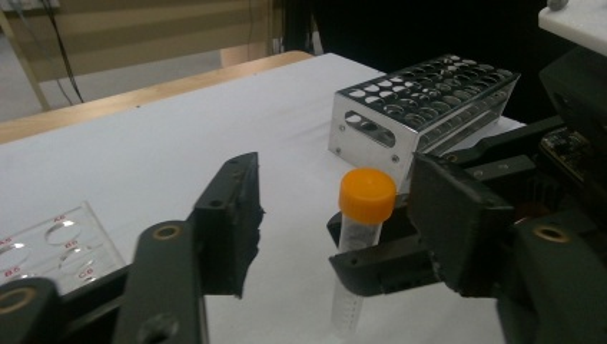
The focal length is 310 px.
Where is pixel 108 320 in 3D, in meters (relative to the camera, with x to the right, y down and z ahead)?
(-0.040, 0.030, 0.063)

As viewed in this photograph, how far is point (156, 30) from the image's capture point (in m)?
1.424

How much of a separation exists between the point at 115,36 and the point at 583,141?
162.7 cm

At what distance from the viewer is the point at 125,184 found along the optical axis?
306 mm

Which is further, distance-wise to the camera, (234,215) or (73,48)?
(73,48)

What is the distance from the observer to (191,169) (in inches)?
13.00

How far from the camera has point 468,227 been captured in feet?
0.234

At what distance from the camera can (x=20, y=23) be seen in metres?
1.145

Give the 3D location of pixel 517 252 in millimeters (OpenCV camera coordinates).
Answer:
(44, 17, 64)

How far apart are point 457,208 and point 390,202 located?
41mm

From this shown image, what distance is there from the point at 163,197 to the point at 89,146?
133mm

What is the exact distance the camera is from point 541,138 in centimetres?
13.2

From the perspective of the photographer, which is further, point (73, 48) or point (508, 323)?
point (73, 48)

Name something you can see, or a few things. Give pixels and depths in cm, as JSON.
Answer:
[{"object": "tube", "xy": [361, 237], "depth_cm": 12.6}]

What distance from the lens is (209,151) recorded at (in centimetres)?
35.8

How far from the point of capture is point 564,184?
0.403 feet

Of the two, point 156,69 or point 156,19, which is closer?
point 156,19

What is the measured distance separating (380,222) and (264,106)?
35.7 centimetres
